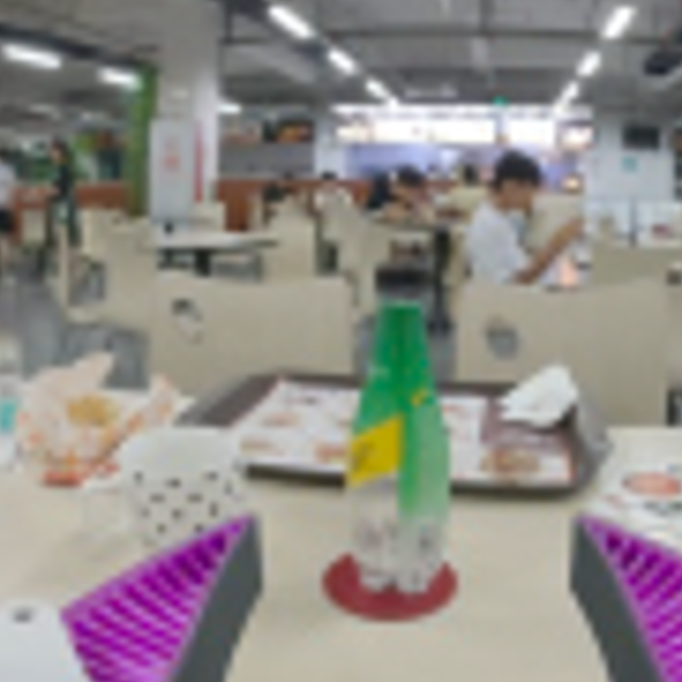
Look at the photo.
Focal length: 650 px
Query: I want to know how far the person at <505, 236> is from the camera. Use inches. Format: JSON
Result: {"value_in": 105.8}
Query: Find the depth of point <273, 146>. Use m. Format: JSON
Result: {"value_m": 7.741}
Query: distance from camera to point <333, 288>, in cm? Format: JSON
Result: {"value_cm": 100.6}
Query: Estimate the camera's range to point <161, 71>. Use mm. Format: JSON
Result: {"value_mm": 7007}
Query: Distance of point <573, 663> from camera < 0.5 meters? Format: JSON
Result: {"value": true}
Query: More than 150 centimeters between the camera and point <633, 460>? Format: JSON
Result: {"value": false}
